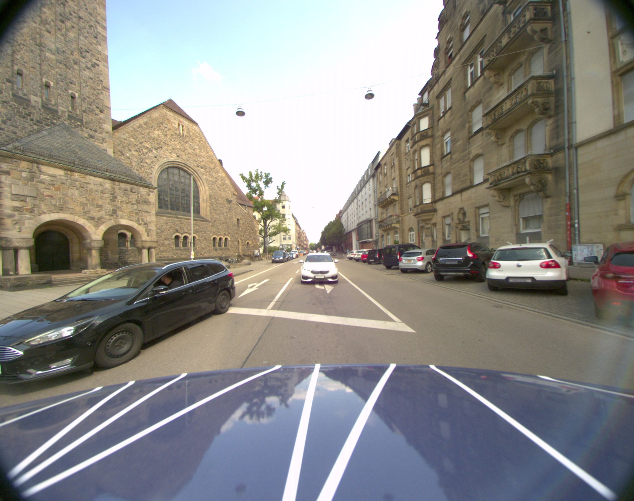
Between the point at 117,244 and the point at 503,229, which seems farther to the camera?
the point at 117,244

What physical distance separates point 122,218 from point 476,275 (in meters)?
20.6

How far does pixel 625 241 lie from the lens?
8.33m

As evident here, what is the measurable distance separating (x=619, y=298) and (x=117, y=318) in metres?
8.16

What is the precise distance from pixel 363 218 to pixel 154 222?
143ft

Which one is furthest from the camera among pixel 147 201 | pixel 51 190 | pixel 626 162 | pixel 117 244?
pixel 117 244

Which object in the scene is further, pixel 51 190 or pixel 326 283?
pixel 51 190

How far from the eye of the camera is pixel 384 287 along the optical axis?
9905 mm

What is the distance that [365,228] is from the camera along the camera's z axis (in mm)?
47718

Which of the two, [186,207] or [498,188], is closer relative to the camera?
[498,188]

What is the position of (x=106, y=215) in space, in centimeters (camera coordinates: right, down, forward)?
(-1361, -243, 1431)

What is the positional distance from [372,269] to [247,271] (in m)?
10.9

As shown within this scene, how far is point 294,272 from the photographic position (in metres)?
17.8

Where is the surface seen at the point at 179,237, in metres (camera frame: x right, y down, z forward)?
(-16.28, -1.77, 26.19)

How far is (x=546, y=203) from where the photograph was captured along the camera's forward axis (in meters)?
11.1

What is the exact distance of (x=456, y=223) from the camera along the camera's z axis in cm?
1830

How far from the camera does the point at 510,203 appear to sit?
1307 cm

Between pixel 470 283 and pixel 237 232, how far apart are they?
31.7 meters

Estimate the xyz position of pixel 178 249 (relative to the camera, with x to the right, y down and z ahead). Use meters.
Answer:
(-16.29, -0.43, 25.87)

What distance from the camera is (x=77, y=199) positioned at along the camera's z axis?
1311cm

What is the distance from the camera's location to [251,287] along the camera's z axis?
11126mm

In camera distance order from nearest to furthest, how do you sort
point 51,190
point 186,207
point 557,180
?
point 557,180, point 51,190, point 186,207

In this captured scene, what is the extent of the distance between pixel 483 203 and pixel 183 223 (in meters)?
29.6
